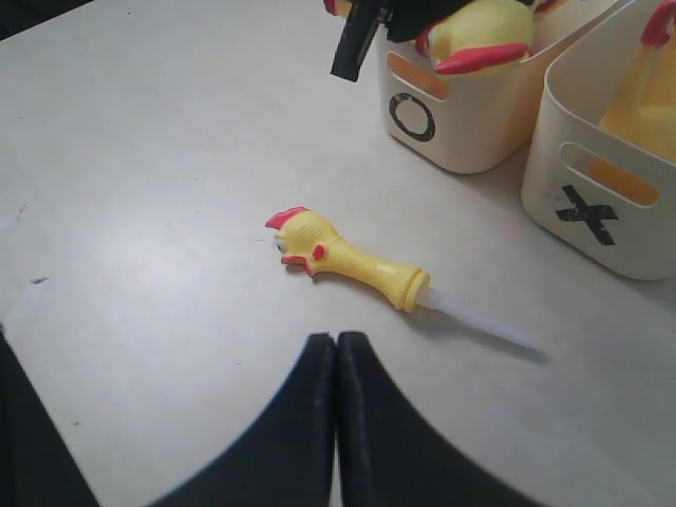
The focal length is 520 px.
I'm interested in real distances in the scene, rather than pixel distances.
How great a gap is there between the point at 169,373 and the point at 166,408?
0.03 meters

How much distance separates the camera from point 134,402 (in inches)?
16.92

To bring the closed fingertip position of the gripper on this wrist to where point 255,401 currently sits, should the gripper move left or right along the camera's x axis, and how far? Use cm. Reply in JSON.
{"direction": "left", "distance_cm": 6.5}

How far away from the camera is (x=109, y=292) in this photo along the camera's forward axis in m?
0.50

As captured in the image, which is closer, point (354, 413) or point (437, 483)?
point (437, 483)

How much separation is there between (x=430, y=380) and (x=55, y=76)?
65.1cm

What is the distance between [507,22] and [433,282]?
226 mm

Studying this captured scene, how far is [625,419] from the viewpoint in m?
0.39

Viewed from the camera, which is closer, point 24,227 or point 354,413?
point 354,413

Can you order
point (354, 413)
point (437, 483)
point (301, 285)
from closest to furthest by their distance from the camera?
point (437, 483) < point (354, 413) < point (301, 285)

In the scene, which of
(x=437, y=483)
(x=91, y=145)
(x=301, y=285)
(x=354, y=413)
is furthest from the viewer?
(x=91, y=145)

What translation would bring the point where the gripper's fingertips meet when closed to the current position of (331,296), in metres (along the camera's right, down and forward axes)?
(-0.004, 0.027, 0.356)

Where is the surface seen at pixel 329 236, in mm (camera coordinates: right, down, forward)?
(-7, 4, 486)

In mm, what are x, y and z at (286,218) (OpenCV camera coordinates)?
(-48, -13, 506)

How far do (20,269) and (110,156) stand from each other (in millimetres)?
165

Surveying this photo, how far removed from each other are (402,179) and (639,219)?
0.23 meters

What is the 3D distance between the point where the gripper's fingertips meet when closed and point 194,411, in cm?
34.1

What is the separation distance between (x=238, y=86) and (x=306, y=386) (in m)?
0.65

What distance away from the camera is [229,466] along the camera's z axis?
0.07 meters

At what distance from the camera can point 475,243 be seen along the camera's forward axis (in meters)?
0.50

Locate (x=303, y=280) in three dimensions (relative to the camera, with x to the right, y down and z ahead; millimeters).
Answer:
(-31, 46, 490)

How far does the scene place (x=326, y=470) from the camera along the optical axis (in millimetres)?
70

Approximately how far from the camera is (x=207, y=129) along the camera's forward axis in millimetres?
636

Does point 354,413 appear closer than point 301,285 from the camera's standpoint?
Yes

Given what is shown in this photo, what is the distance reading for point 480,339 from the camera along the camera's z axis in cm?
44.1

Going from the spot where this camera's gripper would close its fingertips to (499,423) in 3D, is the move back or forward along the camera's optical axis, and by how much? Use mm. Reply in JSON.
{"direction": "forward", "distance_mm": 278}

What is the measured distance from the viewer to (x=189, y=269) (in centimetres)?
50.8
